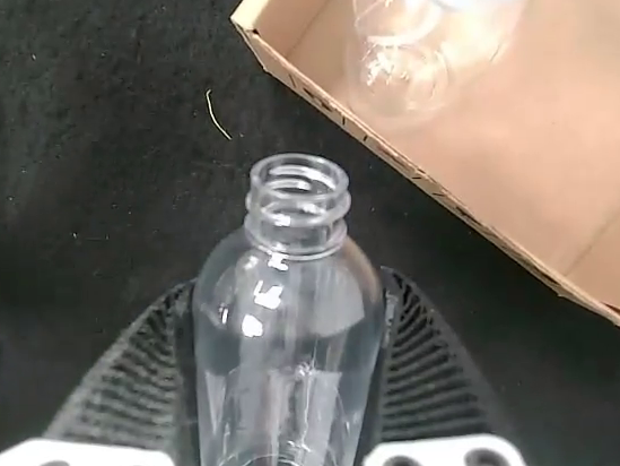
The cardboard box at (421,177) is how far from the camera in cm? Format: JSON
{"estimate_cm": 16.5}
The surface at (110,89) is how far from the camera in cm? Format: JSON
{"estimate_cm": 20.8}
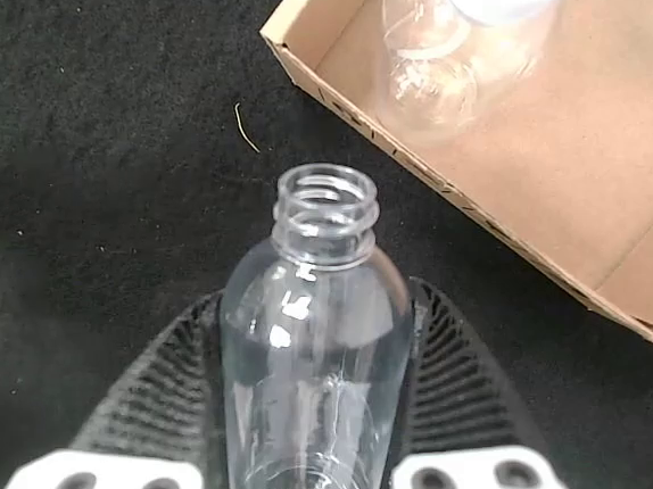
The surface at (429,16) is how far from the camera in cm? Format: JSON
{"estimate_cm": 19.4}
The cardboard box at (543,187) is how far from the camera in cm? Format: JSON
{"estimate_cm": 19.8}
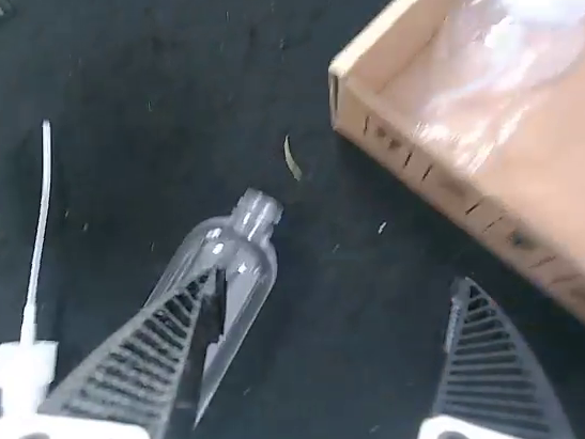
The surface at (212,64) is how far from the camera in cm? Format: JSON
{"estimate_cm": 24.2}
The box wall at (437,185) is how far from the camera in cm? Format: JSON
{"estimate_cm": 19.8}
